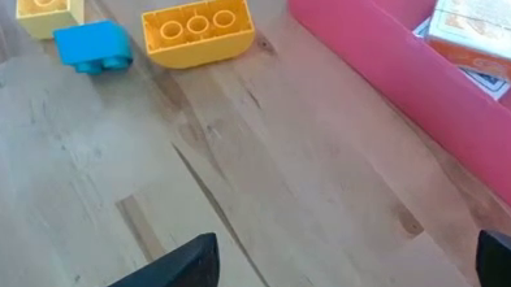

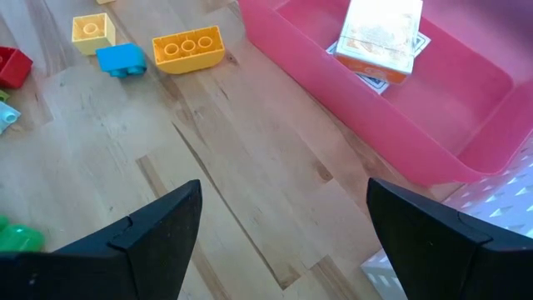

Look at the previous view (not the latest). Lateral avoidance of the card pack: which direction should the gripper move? left
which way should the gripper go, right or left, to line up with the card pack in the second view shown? right
